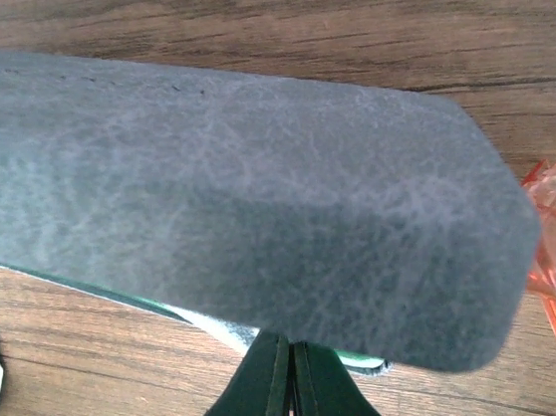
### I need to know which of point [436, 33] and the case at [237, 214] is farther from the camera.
point [436, 33]

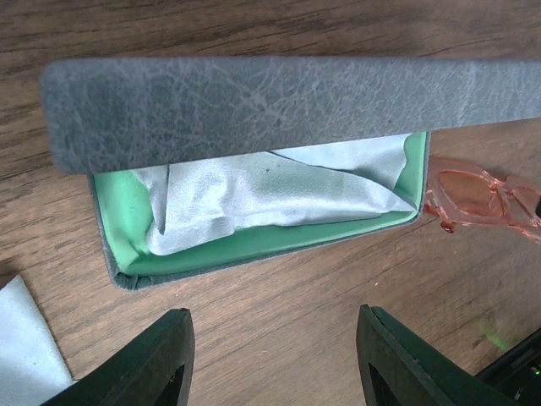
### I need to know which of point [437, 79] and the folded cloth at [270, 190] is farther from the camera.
folded cloth at [270, 190]

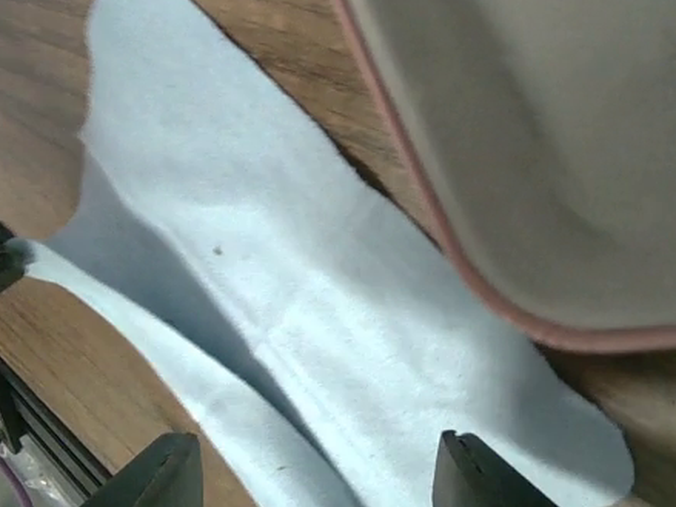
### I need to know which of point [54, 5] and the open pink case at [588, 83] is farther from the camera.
point [54, 5]

